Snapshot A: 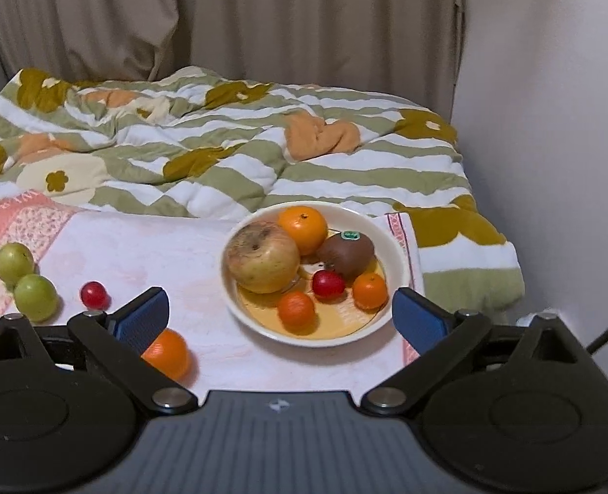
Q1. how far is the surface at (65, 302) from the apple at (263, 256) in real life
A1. about 24.0 cm

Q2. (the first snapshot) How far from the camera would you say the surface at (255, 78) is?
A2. about 142.5 cm

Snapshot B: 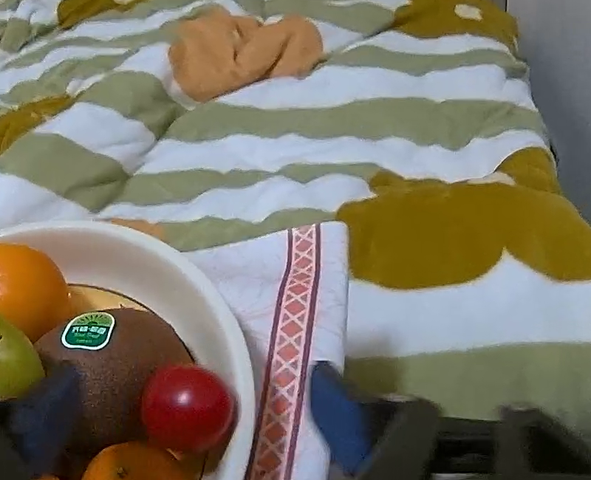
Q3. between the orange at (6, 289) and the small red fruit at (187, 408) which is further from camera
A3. the orange

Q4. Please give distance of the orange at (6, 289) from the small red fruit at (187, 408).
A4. about 9.2 cm

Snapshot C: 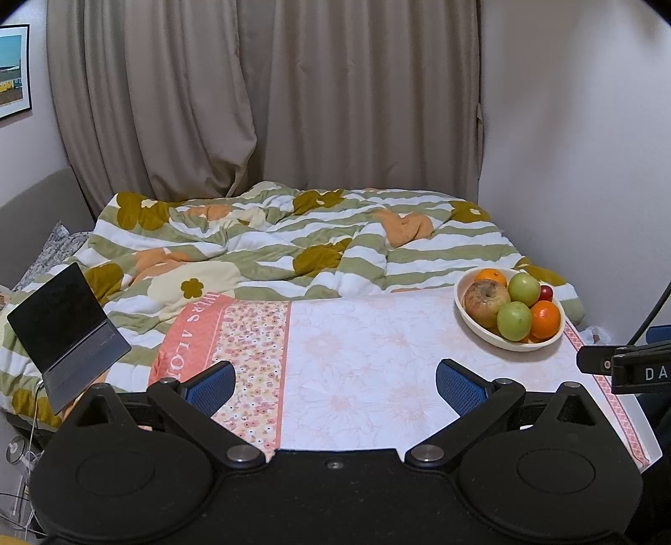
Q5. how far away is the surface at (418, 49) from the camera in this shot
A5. about 109.6 cm

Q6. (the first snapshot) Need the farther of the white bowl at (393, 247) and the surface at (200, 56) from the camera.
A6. the surface at (200, 56)

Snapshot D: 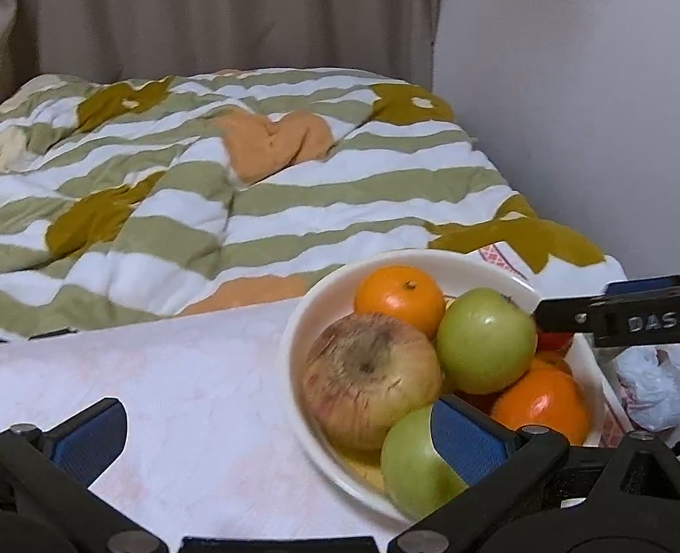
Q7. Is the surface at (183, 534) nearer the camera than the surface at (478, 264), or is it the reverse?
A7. the surface at (183, 534)

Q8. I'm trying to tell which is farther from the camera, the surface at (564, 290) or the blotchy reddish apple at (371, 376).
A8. the surface at (564, 290)

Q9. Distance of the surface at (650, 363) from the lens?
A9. about 65.8 cm

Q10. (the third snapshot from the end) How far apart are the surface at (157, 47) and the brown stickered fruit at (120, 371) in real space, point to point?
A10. about 62.2 cm

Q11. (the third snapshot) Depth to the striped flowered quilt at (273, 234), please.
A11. about 107.9 cm

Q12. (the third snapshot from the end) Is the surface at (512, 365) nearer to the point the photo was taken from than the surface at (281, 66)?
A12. yes

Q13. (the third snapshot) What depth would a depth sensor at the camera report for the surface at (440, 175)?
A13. about 153.0 cm

